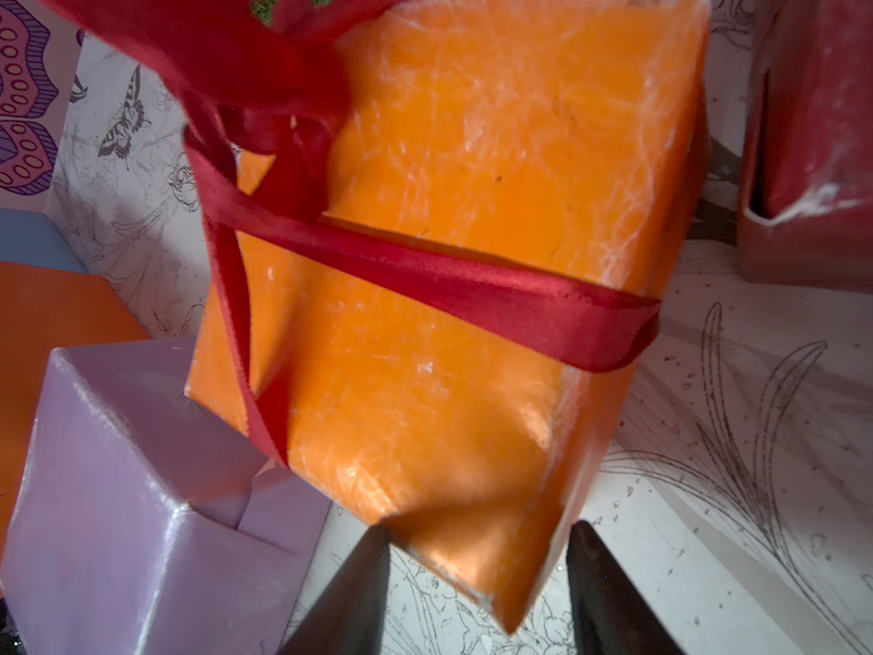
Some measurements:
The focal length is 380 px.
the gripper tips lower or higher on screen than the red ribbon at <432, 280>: lower
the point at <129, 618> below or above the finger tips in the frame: below
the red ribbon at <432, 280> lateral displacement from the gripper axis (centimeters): left by 1.1
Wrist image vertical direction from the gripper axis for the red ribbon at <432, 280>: up
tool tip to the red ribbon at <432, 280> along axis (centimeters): 2.1
